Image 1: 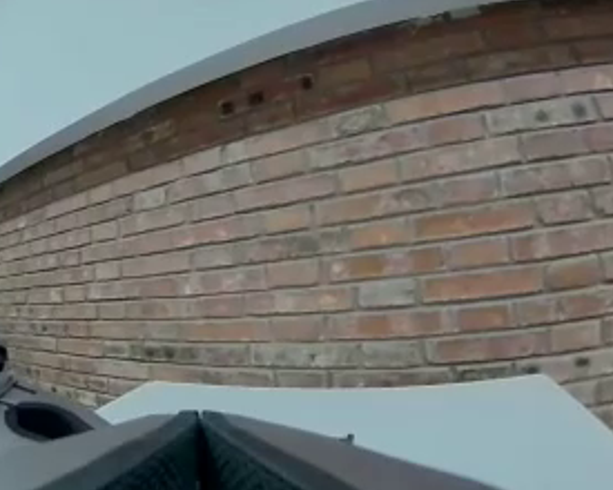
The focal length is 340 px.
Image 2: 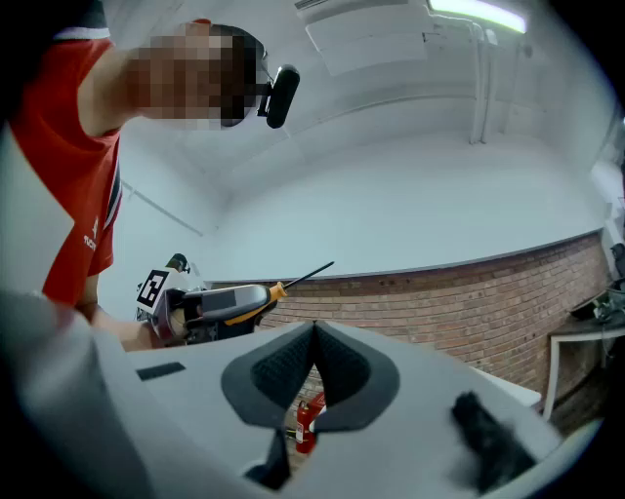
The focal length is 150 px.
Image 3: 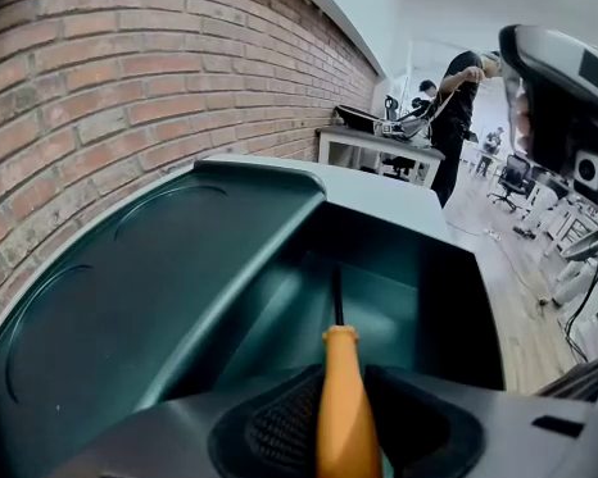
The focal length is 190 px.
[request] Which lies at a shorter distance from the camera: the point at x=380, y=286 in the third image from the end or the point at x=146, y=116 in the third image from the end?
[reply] point at x=380, y=286 in the third image from the end
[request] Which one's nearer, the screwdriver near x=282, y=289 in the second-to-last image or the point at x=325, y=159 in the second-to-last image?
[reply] screwdriver near x=282, y=289 in the second-to-last image
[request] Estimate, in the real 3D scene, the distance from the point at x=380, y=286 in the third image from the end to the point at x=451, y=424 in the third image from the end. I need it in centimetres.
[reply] 28.9
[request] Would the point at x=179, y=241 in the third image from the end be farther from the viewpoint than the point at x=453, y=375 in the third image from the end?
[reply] yes
